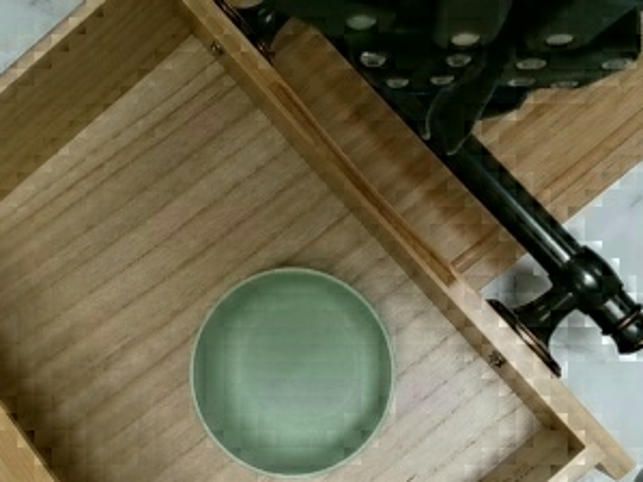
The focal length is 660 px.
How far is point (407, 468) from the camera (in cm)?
40.0
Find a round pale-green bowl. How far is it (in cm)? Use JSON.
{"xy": [293, 373], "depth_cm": 40.7}
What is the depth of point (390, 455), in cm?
40.2
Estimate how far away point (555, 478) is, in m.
0.320
